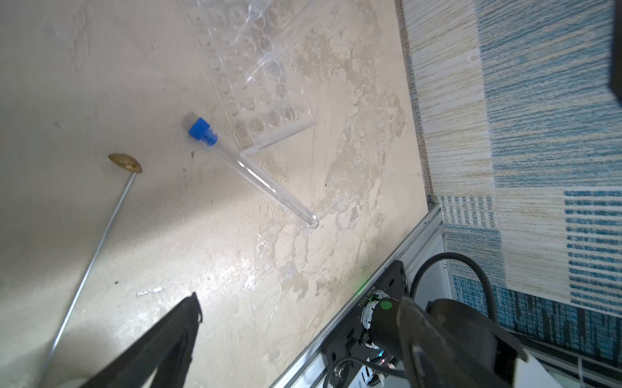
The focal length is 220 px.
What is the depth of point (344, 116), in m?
0.300
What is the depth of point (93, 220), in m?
0.143
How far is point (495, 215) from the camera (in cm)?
43.0
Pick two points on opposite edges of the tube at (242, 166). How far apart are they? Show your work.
True size ≈ 16.2 cm
Edges: (193, 124), (314, 228)
Size in the image = √((314 - 193)² + (228 - 124)²) = 160 px
